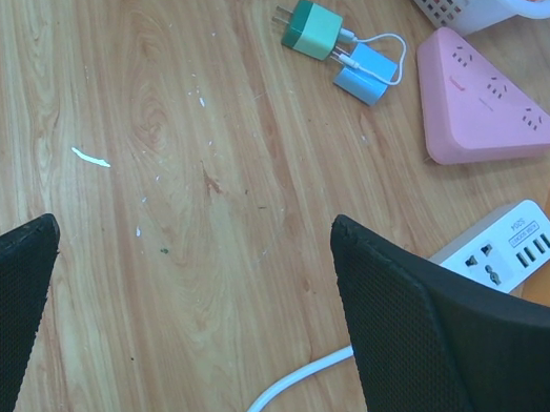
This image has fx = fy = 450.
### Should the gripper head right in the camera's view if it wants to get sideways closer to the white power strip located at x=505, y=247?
yes

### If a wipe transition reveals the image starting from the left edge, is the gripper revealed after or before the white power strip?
before

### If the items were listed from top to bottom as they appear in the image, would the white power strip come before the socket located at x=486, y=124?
no

